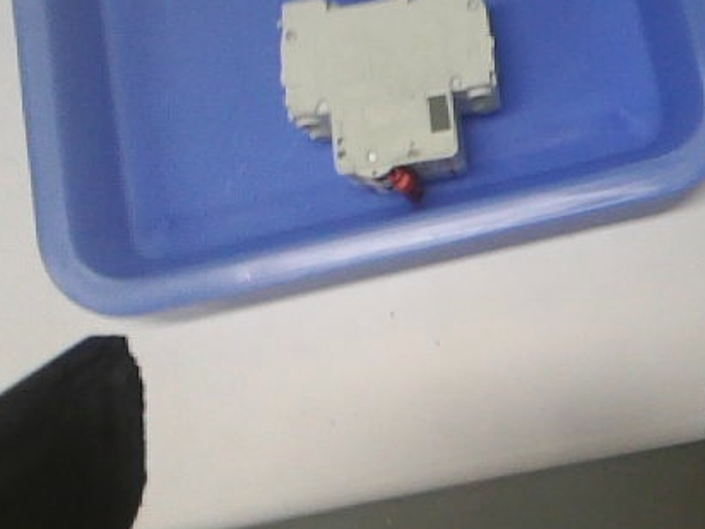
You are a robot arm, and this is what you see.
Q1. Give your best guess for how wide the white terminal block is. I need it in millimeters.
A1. 75 millimeters

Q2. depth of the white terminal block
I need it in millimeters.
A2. 297 millimeters

